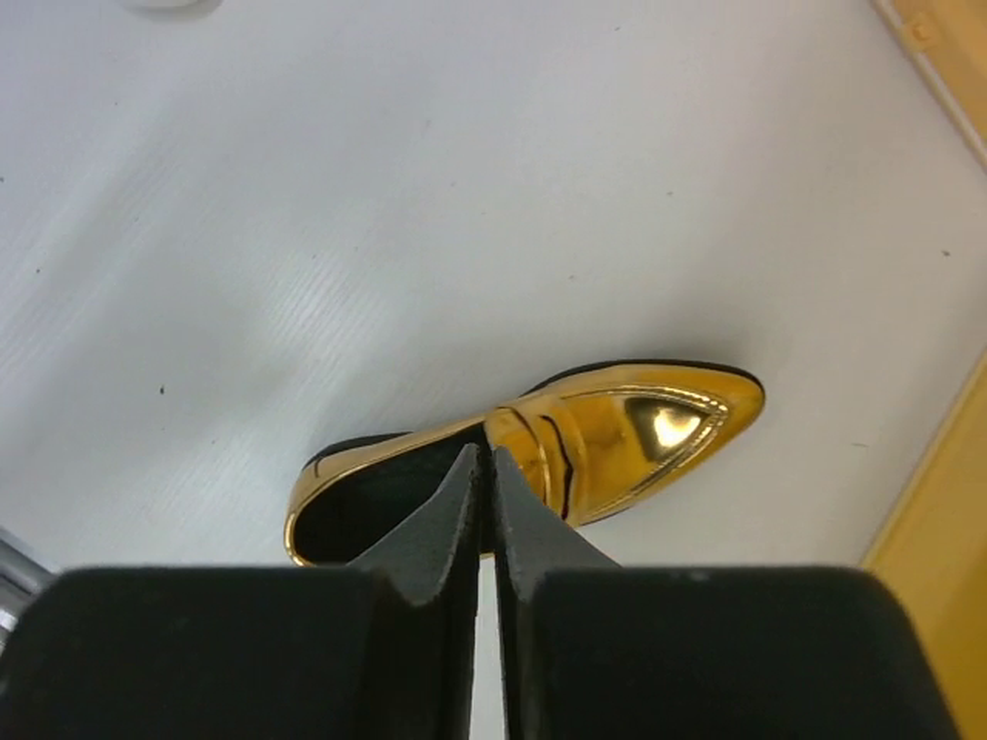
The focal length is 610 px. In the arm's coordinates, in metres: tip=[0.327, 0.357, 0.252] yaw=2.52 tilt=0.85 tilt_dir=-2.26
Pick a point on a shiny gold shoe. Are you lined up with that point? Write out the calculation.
Shiny gold shoe: pixel (597, 438)
Where the gripper would land if it went straight down: (458, 398)
Gap right in the image ≈ 0.074 m
Gap up in the image ≈ -0.019 m
Image right, in the arm's axes = (cos(yaw), sin(yaw)) = (cos(2.52), sin(2.52)) = (-0.813, 0.582)
Image up, in the arm's axes = (-sin(yaw), cos(yaw)) = (-0.582, -0.813)
Move = gap right × image right + gap up × image up = 0.074 × (-0.813, 0.582) + (-0.019) × (-0.582, -0.813) = (-0.049, 0.059) m
Target = tip + move = (0.327, 0.357) + (-0.049, 0.059) = (0.278, 0.416) m
Length of the move = √((-0.049)² + 0.059²) = 0.077 m
Lined up (within 0.02 m)? 0.077 ≥ 0.02, so no
